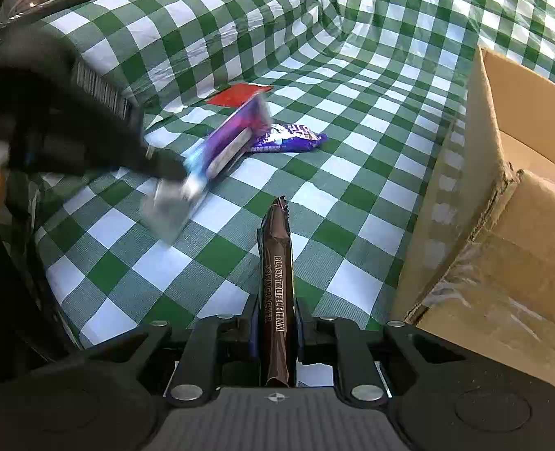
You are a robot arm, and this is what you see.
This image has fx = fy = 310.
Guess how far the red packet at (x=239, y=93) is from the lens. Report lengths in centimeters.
38.9 centimetres
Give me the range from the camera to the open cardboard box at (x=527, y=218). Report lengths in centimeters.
8.1 centimetres
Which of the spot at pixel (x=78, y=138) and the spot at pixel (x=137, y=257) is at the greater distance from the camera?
the spot at pixel (x=137, y=257)
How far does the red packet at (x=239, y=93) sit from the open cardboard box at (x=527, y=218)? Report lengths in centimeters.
38.1 centimetres
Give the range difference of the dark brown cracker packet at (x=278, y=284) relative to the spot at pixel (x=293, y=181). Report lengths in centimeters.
-13.1 centimetres
